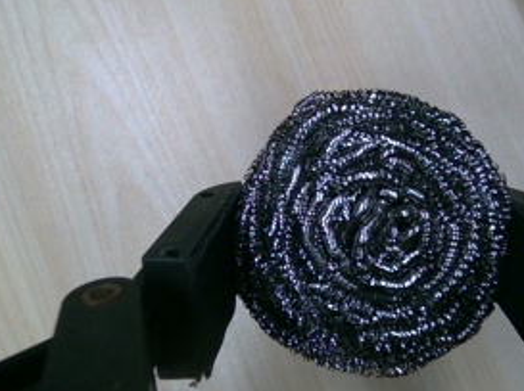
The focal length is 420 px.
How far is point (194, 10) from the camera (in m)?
0.145
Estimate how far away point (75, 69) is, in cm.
14.6
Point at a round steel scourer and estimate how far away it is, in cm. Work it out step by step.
Location: (377, 206)
Edge pixels: (355, 371), (390, 93)
Size in the image = sqrt((390 - 355)^2 + (371 - 93)^2) = 280 px
Physical size: about 5.4 cm
Distance from the camera = focal length * physical size / size in the image = 420 * 5.4 / 280 = 8.1 cm
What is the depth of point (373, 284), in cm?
7.9
